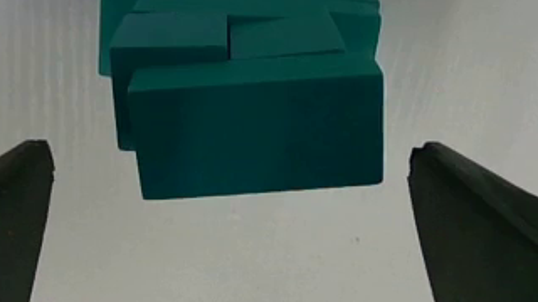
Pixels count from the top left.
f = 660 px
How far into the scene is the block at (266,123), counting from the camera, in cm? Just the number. 13.1
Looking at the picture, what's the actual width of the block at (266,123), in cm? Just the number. 2.7
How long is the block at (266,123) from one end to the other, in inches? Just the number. 1.9
